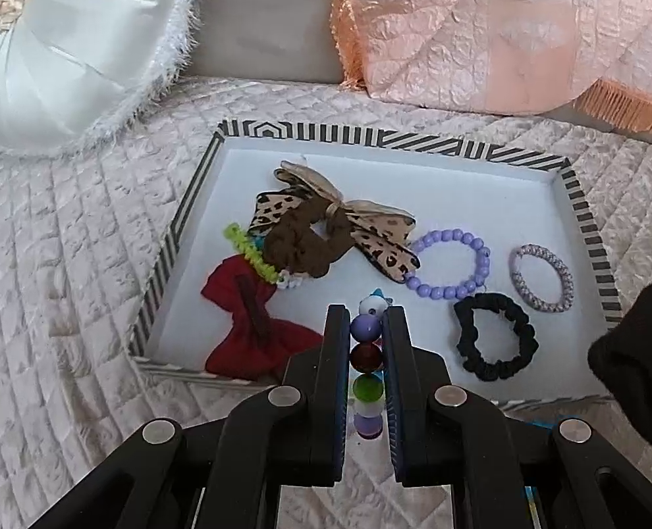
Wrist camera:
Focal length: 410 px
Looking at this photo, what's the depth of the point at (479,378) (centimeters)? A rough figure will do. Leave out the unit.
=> 25
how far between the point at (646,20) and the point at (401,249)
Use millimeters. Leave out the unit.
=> 378
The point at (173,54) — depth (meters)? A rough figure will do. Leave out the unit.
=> 0.35
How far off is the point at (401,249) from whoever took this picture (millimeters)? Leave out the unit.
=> 291
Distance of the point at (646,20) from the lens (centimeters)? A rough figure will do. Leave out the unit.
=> 27
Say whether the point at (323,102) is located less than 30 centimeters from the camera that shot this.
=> Nope
